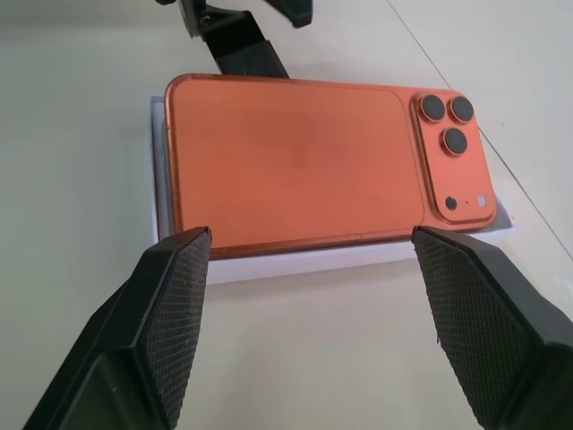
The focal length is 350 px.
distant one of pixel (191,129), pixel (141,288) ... Pixel (191,129)
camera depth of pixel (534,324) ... 57 millimetres
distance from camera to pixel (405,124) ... 181 millimetres
